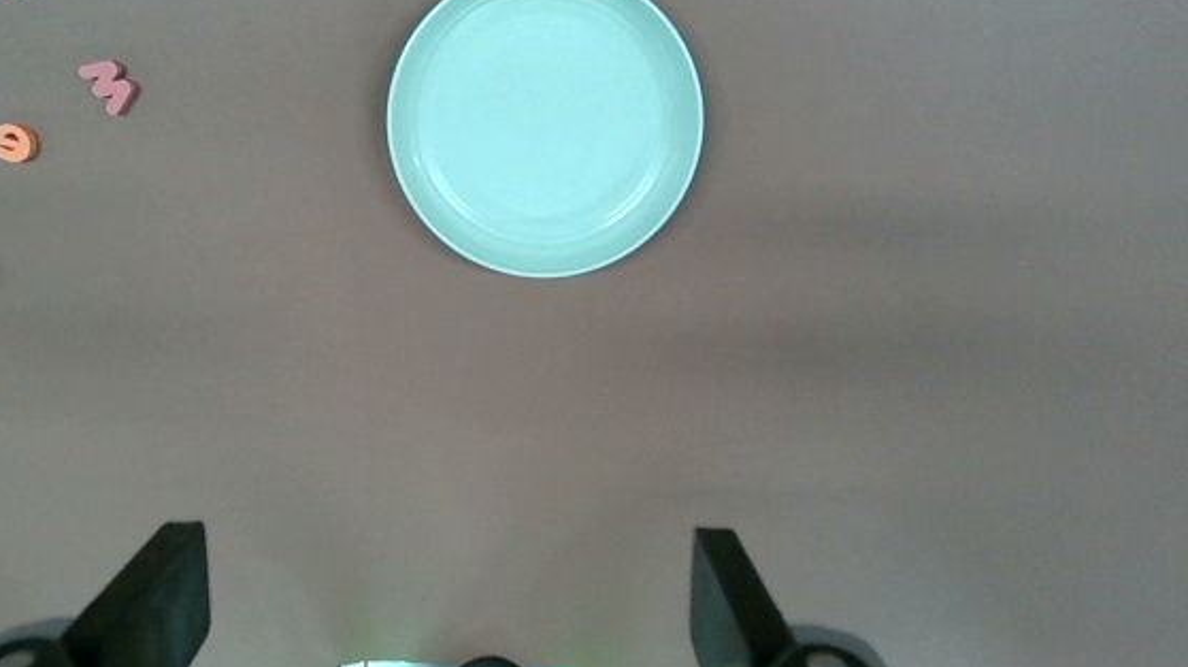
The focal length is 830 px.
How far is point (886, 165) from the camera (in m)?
0.545
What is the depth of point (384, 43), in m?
0.529
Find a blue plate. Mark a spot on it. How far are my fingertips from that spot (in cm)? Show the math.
Where the fingertips would meet: pixel (457, 546), depth ≈ 16.4 cm
Blue plate: pixel (546, 116), depth ≈ 53.5 cm
Forward = object depth - fingertip depth = 53.5 - 16.4 = 37.1 cm
Right of the fingertips ≈ 3.3 cm
Down from the fingertips ≈ -14.4 cm
Straight-line distance = sqrt(forward^2 + right^2 + down^2) = sqrt(37.1^2 + 3.3^2 + (-14.4)^2) = 39.9 cm
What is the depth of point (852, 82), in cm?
53.0
